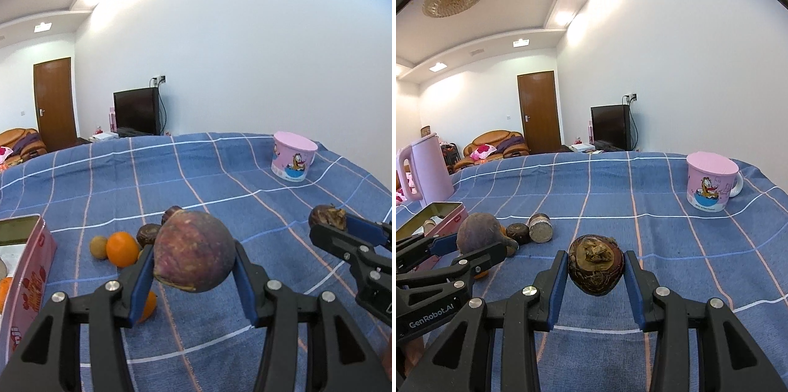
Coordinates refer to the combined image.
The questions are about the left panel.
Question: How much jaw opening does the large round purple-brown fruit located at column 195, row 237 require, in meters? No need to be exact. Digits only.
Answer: 0.05

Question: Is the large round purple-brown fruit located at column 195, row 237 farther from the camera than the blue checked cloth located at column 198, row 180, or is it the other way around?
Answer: blue checked cloth

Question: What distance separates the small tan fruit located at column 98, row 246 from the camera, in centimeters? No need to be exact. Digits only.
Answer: 18

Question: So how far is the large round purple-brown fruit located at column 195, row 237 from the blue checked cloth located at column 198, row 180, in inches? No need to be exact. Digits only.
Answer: 10

